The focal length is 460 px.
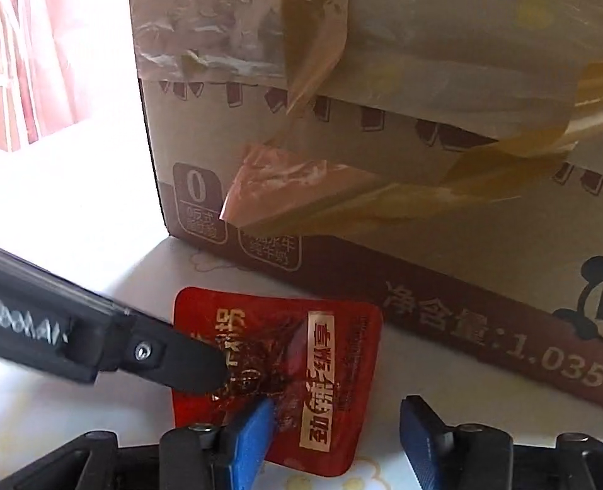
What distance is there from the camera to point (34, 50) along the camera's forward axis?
46.2 centimetres

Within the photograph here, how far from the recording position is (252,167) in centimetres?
15.1

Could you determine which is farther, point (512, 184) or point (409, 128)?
point (409, 128)

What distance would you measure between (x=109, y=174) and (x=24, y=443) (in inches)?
9.95

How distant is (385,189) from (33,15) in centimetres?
53.6

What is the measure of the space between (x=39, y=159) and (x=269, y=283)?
32.9 cm

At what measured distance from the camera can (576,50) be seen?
105mm

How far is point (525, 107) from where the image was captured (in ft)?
0.40

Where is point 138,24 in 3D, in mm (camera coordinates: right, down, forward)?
(-79, -108, 201)

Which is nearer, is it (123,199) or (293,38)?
(293,38)

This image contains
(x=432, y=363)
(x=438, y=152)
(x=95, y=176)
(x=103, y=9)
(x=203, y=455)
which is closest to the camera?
(x=203, y=455)

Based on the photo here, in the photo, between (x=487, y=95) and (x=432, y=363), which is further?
(x=432, y=363)

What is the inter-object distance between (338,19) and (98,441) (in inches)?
5.40

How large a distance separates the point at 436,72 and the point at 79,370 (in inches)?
5.31

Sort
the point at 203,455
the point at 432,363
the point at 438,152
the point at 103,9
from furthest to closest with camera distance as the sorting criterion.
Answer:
the point at 103,9, the point at 432,363, the point at 438,152, the point at 203,455

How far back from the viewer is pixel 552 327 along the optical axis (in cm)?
15.2

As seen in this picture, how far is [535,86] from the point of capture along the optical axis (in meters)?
0.12

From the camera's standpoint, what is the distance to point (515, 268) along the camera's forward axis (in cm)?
15.2

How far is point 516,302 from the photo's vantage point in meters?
0.16

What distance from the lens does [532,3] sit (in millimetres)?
106

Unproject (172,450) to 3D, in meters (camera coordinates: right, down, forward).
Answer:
(-0.025, 0.038, 0.080)

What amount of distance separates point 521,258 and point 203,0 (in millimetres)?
157

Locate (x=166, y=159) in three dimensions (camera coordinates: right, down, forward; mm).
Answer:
(-70, -45, 236)
